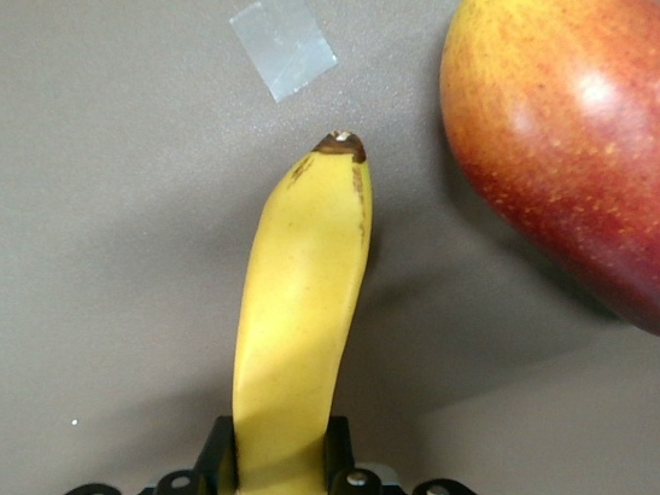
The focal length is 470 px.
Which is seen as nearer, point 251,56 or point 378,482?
point 378,482

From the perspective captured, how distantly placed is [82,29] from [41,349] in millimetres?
114

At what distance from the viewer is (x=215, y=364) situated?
0.559 feet

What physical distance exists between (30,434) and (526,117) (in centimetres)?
20.4

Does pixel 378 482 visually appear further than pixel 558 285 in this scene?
No

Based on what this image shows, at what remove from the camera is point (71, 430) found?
0.17m

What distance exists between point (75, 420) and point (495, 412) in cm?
16.1

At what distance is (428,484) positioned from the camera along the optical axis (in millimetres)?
111

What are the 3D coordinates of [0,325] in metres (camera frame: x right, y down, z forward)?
(-0.123, 0.029, 0.167)

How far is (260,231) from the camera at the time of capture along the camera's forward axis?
0.13m

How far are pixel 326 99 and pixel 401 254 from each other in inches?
2.25

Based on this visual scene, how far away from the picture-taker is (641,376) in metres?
0.17

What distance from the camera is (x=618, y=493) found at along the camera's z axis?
0.595ft

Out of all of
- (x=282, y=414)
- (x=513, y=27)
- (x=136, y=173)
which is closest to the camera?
(x=513, y=27)

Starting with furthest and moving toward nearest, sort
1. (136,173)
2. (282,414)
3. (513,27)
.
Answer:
(136,173) → (282,414) → (513,27)

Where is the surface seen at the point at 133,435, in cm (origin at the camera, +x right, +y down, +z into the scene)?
(-7.7, 7.3, 17.6)

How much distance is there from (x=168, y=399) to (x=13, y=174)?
0.317 feet

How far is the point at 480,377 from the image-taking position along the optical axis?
0.17 metres

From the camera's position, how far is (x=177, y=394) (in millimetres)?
173

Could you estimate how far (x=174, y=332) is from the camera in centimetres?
16.8

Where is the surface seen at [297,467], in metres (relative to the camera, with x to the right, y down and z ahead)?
(-0.010, 0.067, 0.139)

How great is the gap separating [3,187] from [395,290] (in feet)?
0.46

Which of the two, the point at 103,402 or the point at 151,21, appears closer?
the point at 151,21
